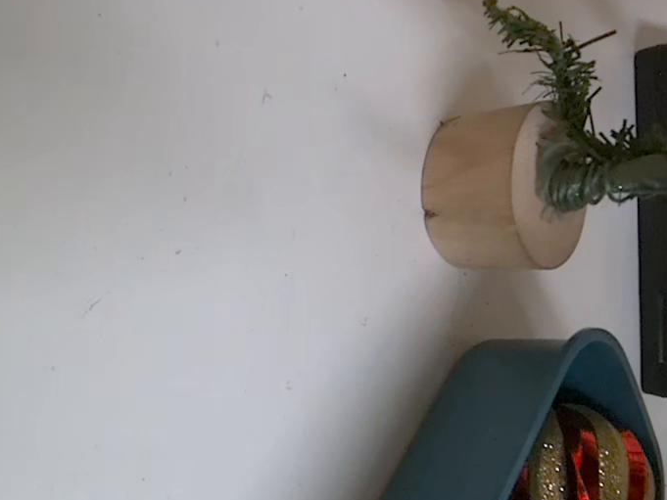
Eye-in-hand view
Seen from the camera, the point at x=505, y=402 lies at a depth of 33 centimetres.
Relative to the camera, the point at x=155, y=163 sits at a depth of 23 centimetres.
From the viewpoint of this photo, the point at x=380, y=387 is 32 centimetres away.
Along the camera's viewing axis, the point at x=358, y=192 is 31 centimetres out.
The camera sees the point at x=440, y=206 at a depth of 33 centimetres.
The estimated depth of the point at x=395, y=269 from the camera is 32 centimetres.
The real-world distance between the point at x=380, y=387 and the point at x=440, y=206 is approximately 9 centimetres.
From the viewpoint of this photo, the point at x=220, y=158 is 25 centimetres away.
